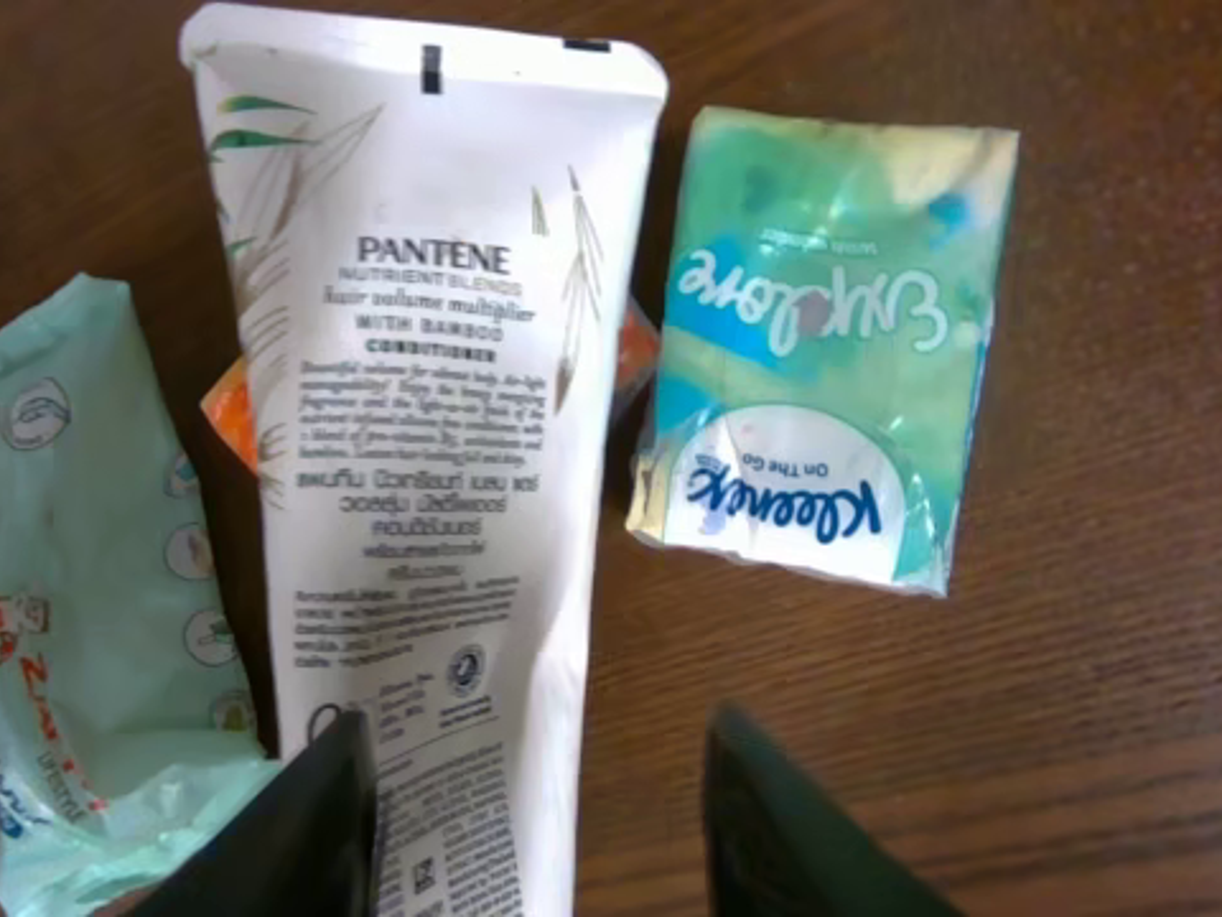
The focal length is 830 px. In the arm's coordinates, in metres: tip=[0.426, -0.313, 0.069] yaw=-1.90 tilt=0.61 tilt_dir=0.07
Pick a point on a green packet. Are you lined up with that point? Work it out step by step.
Green packet: at (98, 709)
Going straight down, the gripper lands at: (631, 667)
Offset right in the image ≈ -0.098 m
Offset up in the image ≈ -0.008 m
Image right, in the arm's axes = (cos(yaw), sin(yaw)) = (cos(-1.90), sin(-1.90)) = (-0.323, -0.946)
Image up, in the arm's axes = (-sin(yaw), cos(yaw)) = (0.946, -0.323)
Move = offset right · image right + offset up · image up = -0.098 · (-0.323, -0.946) + (-0.008) · (0.946, -0.323) = (0.024, 0.095) m
New position = tip + move = (0.426, -0.313) + (0.024, 0.095) = (0.450, -0.218) m
Distance to move = √(0.024² + 0.095²) = 0.098 m
Lined up (within 0.02 m)? 0.098 ≥ 0.02, so no
